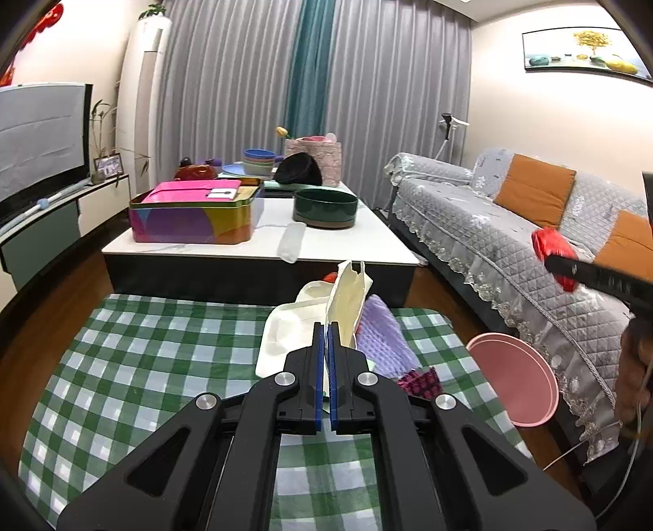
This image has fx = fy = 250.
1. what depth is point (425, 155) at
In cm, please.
213.7
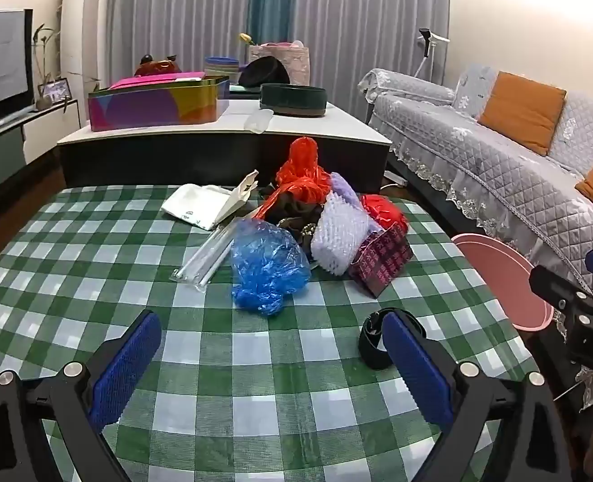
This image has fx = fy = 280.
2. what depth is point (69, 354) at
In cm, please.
16.7
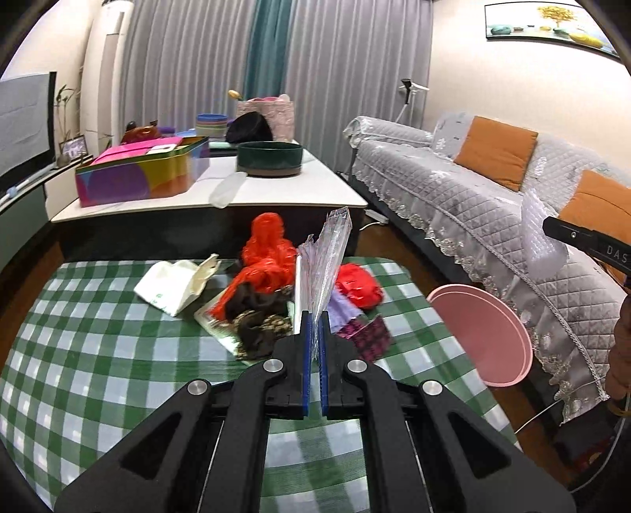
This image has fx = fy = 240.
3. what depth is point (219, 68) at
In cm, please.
146.3
